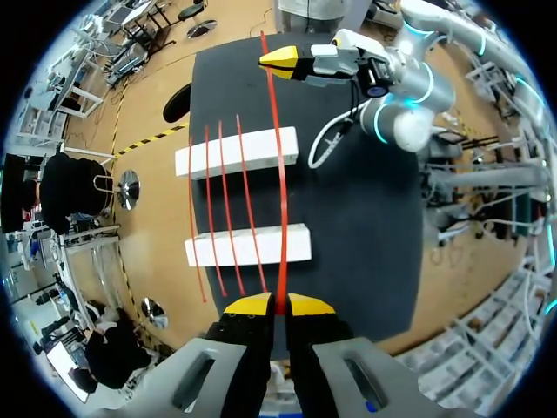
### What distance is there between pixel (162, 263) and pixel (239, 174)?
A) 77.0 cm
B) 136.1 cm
B

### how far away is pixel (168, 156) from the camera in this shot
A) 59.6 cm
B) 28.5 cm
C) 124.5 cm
C

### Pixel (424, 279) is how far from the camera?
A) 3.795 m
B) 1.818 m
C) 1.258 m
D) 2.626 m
C

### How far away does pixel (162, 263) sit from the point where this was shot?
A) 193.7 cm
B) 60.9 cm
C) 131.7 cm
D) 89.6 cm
C

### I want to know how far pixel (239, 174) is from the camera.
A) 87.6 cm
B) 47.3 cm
B

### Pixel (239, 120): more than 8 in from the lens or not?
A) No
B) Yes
B

